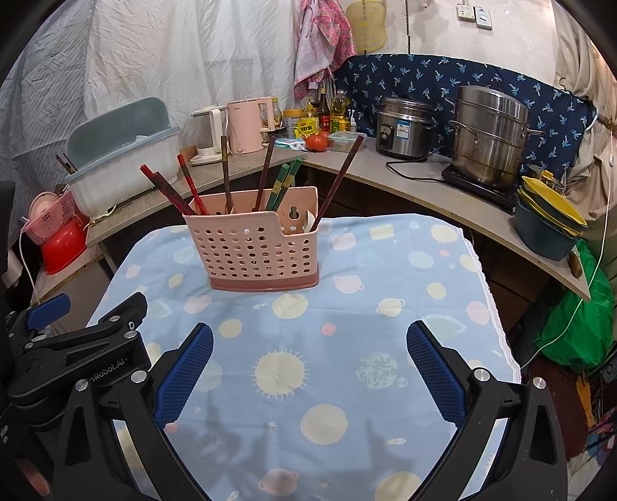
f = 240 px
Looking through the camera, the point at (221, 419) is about 21.9 centimetres away.
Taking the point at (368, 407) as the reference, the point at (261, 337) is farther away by 8.3 centimetres.
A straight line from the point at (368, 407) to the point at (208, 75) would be 119.0 centimetres long.
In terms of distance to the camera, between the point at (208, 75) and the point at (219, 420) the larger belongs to the point at (208, 75).
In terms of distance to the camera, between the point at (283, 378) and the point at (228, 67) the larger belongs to the point at (228, 67).
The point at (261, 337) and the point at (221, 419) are 12.7 centimetres apart.
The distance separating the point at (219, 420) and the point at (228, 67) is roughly 122.2 centimetres.
